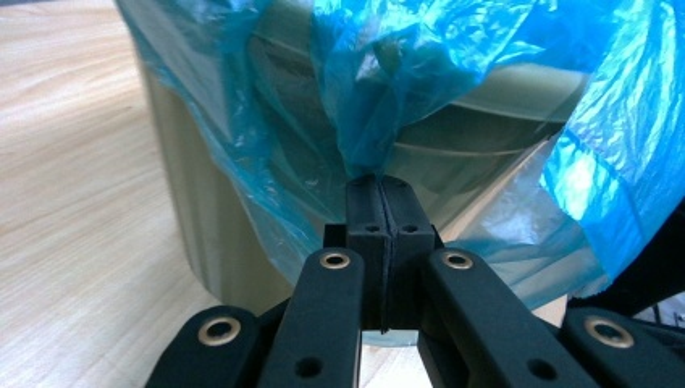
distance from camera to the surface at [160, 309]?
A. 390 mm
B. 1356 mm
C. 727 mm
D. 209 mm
D. 209 mm
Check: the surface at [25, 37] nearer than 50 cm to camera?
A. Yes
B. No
A. Yes
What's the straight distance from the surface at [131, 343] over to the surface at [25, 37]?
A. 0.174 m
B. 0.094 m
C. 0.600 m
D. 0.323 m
D. 0.323 m
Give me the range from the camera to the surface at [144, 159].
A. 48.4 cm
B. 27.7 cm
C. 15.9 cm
B. 27.7 cm
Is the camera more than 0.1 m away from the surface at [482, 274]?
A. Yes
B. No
B. No
